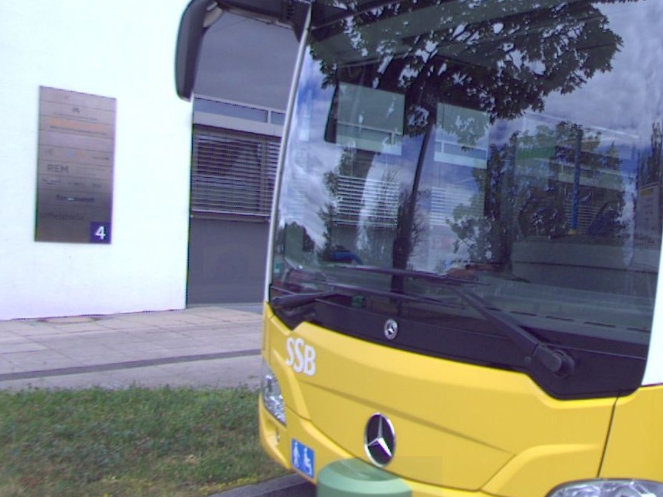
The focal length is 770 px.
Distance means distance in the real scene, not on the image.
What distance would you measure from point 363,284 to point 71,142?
888cm

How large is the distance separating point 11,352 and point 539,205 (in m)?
6.54

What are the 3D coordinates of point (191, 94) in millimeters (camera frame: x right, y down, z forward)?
(-675, -732, 3963)

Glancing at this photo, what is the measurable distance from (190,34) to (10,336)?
6195 mm

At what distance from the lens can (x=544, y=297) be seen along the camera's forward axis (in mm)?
2573

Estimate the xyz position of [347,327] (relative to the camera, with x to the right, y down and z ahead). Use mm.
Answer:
(75, 322, 3288)

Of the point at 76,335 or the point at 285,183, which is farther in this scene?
the point at 76,335

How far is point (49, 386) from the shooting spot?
6198mm

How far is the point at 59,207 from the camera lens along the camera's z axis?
36.5 ft

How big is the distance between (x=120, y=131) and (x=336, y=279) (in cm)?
885

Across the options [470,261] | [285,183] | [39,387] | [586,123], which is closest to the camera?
[470,261]

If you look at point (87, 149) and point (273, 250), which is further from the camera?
point (87, 149)

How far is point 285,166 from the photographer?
13.1 feet

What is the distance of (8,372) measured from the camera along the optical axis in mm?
7069

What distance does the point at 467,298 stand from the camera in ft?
9.23

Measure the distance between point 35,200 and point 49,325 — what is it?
1.86m

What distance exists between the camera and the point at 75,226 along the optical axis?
11.2 m

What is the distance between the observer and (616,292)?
237 centimetres

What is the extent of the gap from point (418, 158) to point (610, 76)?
147 cm

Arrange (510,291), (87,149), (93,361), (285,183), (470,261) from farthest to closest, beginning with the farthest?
(87,149)
(93,361)
(285,183)
(470,261)
(510,291)

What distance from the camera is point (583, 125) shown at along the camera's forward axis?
4525mm

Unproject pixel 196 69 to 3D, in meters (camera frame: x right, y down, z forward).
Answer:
(-0.63, -0.82, 3.80)

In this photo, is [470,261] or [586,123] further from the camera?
[586,123]
